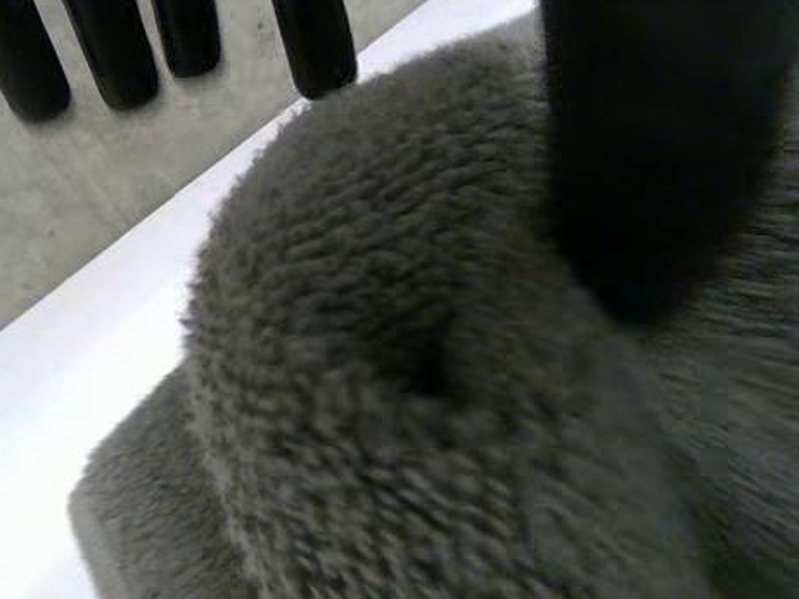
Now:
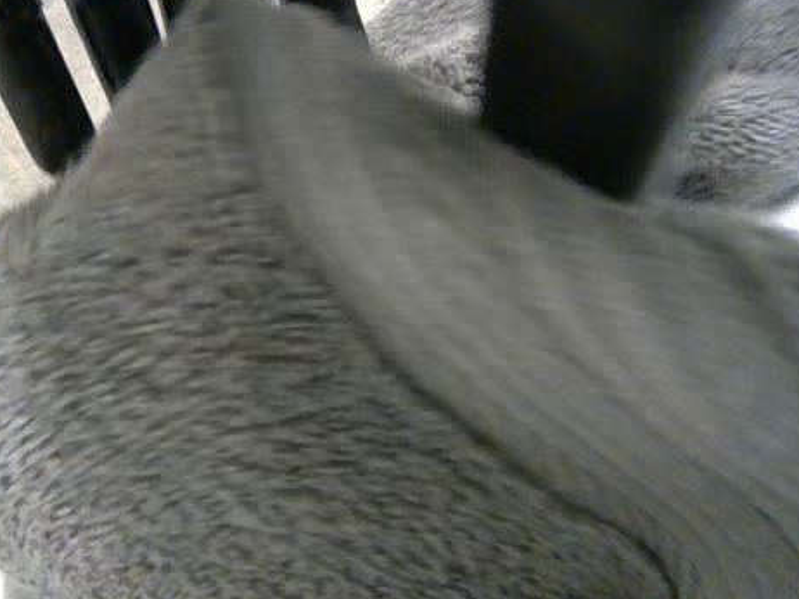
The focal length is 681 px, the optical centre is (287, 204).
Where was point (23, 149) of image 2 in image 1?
[62, 158]
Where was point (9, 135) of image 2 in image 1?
[45, 144]
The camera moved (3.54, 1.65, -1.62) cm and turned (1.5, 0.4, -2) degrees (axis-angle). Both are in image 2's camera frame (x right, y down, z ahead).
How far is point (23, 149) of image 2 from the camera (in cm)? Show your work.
Same point in image 1: (62, 158)
Lens distortion: small
Without the rotation = (62, 158) rotated by (-1.5, -0.4, 2) degrees = (59, 168)
Shift in x = 59 - 23 = 36 px
Pixels from centre = 59 - 287 = -228 px
Depth = (focal length * move right - pixels from centre * move ahead) / shift = (681 * 3.54 - (-228) * (-1.62)) / 36 = (2410.74 - 369.36) / 36 = 2041.38 / 36 = 56.7 cm
